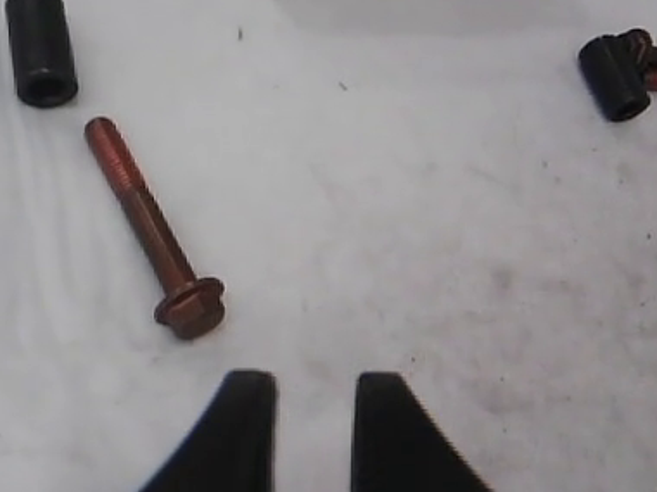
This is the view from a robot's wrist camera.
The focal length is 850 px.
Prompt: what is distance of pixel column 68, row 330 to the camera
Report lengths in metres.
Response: 0.228 m

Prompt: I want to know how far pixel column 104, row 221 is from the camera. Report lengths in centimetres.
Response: 24.7 cm

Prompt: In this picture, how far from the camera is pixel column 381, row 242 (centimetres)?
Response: 28.4 cm

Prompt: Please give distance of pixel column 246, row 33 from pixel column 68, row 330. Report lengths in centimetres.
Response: 13.3 cm

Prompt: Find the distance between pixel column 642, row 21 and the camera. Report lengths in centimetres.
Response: 41.2 cm

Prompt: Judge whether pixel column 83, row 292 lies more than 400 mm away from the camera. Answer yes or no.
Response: No

